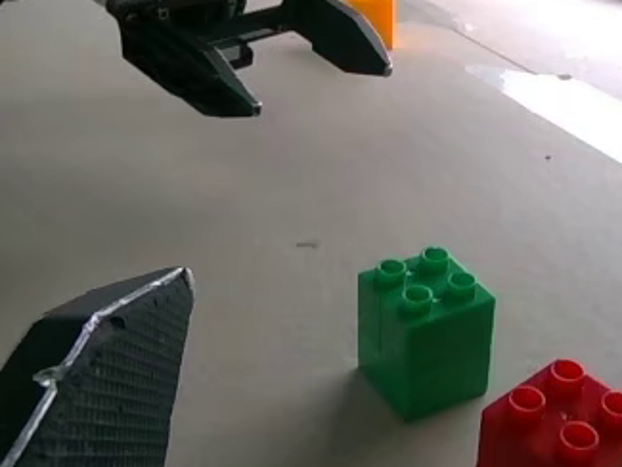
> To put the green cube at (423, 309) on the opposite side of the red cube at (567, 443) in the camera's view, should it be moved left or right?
right
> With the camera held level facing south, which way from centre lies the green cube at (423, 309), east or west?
west
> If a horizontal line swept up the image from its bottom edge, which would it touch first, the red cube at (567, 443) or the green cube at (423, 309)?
the red cube
